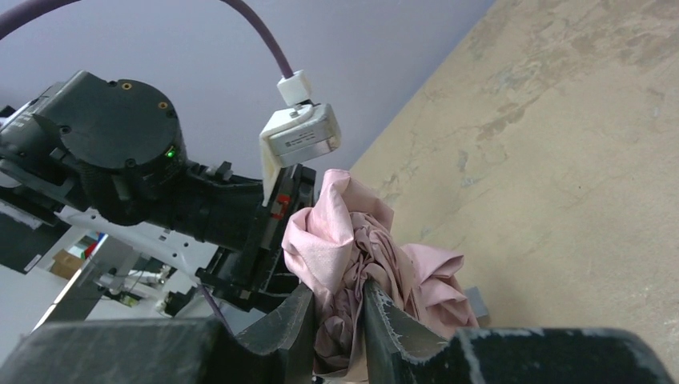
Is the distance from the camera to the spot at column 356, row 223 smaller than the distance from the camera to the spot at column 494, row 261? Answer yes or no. Yes
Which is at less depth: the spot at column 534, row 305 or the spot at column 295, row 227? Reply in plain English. The spot at column 295, row 227 is closer to the camera.
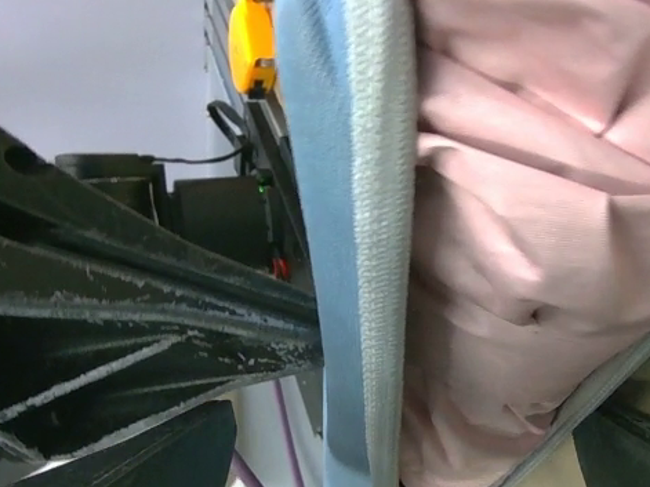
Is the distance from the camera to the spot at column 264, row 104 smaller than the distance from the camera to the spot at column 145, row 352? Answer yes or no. No
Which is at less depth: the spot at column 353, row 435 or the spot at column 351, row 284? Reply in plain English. The spot at column 351, row 284 is closer to the camera.
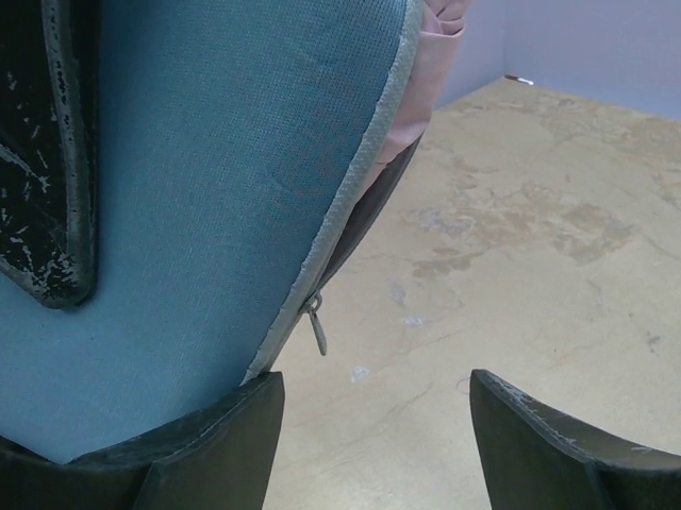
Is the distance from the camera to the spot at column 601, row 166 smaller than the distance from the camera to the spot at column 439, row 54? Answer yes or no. No
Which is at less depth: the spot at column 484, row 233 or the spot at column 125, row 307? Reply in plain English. The spot at column 125, row 307 is closer to the camera.
